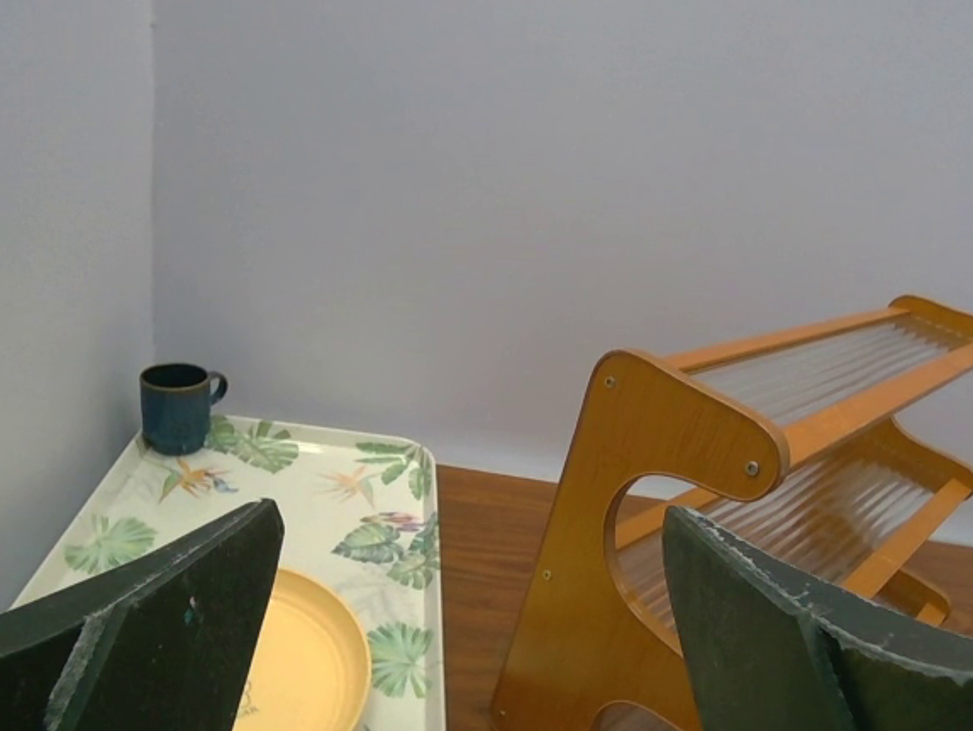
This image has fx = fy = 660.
To keep a napkin apart from the yellow plate at (309, 686), which side of the photo, right or left, should it be placed on? right
If this image were displayed normally, would the part of the yellow plate at (309, 686) show up on the right or left half? left
If the dark mug at (177, 390) is the target, which direction of camera turn would correct the aim, right or left? left
